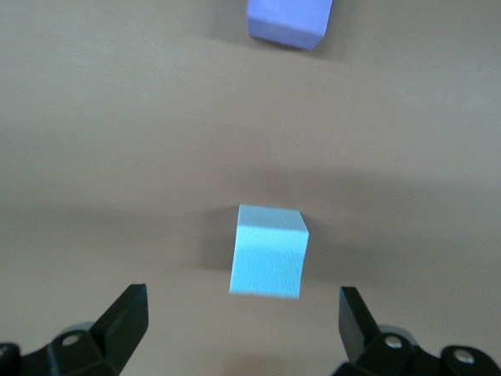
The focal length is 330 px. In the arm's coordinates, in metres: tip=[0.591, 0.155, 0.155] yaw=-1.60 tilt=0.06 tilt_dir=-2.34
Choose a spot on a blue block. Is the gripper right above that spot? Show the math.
Blue block: at (268, 252)
Going straight down, the gripper lands at: (248, 229)
Gap right in the image ≈ 0.017 m
Gap up in the image ≈ -0.021 m
Image right, in the arm's axes = (cos(yaw), sin(yaw)) = (cos(-1.60), sin(-1.60)) = (-0.029, -1.000)
Image up, in the arm's axes = (-sin(yaw), cos(yaw)) = (1.000, -0.029)
Move = gap right × image right + gap up × image up = 0.017 × (-0.029, -1.000) + (-0.021) × (1.000, -0.029) = (-0.021, -0.016) m
Target = tip + move = (0.591, 0.155) + (-0.021, -0.016) = (0.570, 0.139) m
Distance to move = √((-0.021)² + (-0.016)²) = 0.026 m
Lined up (within 0.02 m)? 0.026 ≥ 0.02, so no
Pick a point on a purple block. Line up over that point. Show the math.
Purple block: at (291, 5)
Going straight down, the gripper lands at: (248, 229)
Gap right in the image ≈ 0.036 m
Gap up in the image ≈ 0.168 m
Image right, in the arm's axes = (cos(yaw), sin(yaw)) = (cos(-1.60), sin(-1.60)) = (-0.029, -1.000)
Image up, in the arm's axes = (-sin(yaw), cos(yaw)) = (1.000, -0.029)
Move = gap right × image right + gap up × image up = 0.036 × (-0.029, -1.000) + 0.168 × (1.000, -0.029) = (0.167, -0.041) m
Target = tip + move = (0.591, 0.155) + (0.167, -0.041) = (0.758, 0.114) m
Distance to move = √(0.167² + (-0.041)²) = 0.172 m
Lined up before the move (within 0.02 m)? 0.172 ≥ 0.02, so no
